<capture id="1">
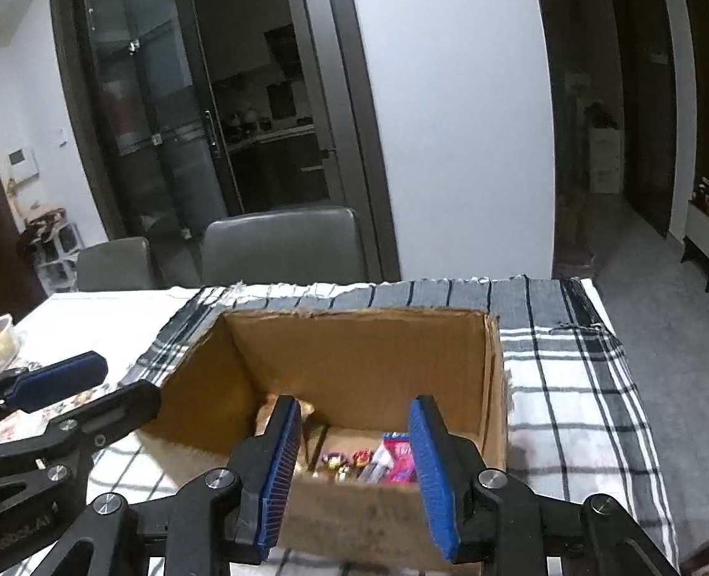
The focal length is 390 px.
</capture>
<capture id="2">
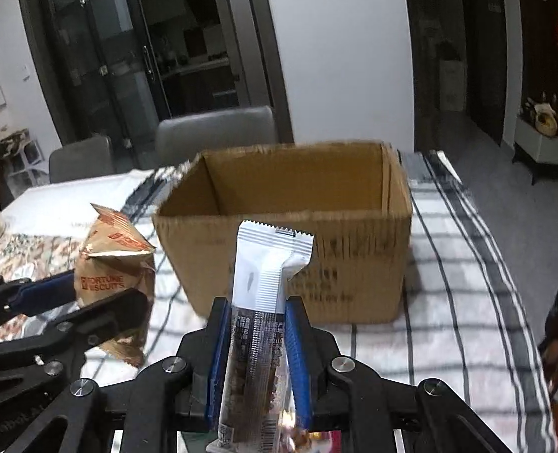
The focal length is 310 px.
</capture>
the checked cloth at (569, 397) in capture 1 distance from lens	35 centimetres
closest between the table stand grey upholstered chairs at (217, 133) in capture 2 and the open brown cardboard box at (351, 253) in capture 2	the open brown cardboard box
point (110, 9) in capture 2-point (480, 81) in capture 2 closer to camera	point (110, 9) in capture 2
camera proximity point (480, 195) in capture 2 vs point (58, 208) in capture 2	point (58, 208) in capture 2
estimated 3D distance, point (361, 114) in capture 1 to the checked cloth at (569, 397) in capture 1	113 centimetres
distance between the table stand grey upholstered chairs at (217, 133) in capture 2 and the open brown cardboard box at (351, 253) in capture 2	62 centimetres
